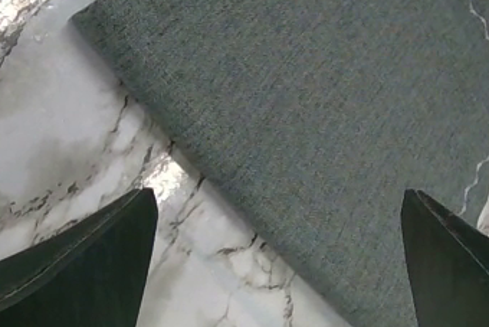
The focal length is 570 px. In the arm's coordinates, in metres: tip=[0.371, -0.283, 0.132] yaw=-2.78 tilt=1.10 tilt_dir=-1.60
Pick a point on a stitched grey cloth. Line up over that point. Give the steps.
Stitched grey cloth: pixel (302, 39)
Where the gripper would land: (127, 197)
Error right in the picture ≈ 0.091 m
Error up in the picture ≈ 0.082 m
Picture right, in the arm's axes = (cos(yaw), sin(yaw)) = (cos(-2.78), sin(-2.78)) = (-0.935, -0.354)
Picture up, in the arm's axes = (-sin(yaw), cos(yaw)) = (0.354, -0.935)
Move = error right × picture right + error up × picture up = 0.091 × (-0.935, -0.354) + 0.082 × (0.354, -0.935) = (-0.056, -0.109) m
New position = tip + move = (0.371, -0.283) + (-0.056, -0.109) = (0.315, -0.392) m
Distance to move = √((-0.056)² + (-0.109)²) = 0.123 m
Lined up before moving (within 0.02 m)? 0.123 ≥ 0.02, so no
